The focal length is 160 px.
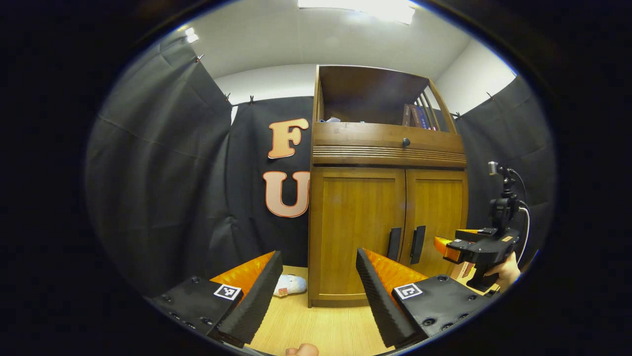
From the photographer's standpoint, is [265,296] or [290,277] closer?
[265,296]

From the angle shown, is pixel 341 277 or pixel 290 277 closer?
pixel 341 277

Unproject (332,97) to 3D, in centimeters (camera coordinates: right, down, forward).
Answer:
(9.6, -54.9, 79.6)

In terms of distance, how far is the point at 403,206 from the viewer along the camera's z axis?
410mm

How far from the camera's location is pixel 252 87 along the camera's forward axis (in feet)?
4.035

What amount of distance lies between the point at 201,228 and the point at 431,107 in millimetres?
1388

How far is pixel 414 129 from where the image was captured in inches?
16.80

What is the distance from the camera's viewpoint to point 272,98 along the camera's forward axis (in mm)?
1096

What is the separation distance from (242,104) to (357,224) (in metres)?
1.317

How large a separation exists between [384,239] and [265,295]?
41.8cm

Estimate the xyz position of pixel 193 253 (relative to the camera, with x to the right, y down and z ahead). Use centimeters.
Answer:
(-63.1, 42.6, 54.7)

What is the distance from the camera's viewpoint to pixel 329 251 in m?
0.415

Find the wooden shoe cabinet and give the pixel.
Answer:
[385,198]

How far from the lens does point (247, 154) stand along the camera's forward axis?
1.003 m

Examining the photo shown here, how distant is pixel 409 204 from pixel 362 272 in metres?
0.376

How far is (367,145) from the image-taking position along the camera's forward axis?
0.435 meters

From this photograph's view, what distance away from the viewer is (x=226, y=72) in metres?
1.355

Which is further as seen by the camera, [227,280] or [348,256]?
[348,256]
